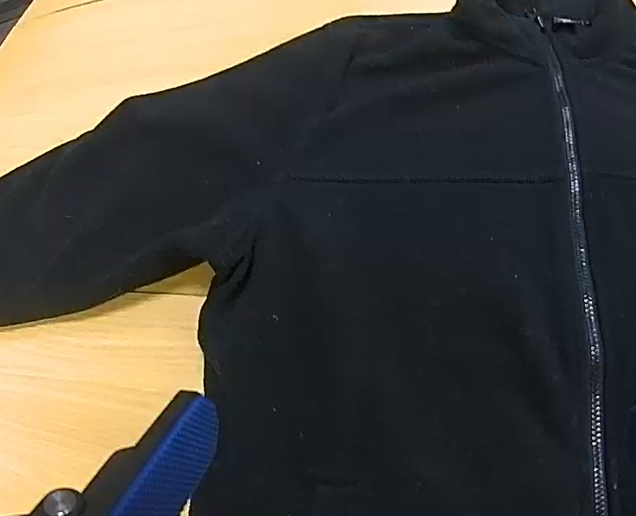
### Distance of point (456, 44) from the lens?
16.0 in

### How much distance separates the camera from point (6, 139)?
19.7 in

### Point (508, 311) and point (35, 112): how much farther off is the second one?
8.1 in

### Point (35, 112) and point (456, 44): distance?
18.5 in

